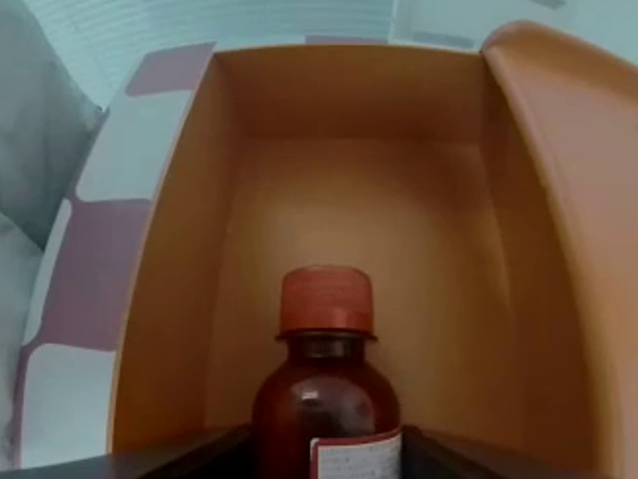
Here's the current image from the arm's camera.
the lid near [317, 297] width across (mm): 19
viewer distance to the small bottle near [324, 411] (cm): 7.8
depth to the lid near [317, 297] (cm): 8.8
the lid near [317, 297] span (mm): 28
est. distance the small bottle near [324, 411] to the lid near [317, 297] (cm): 3.3
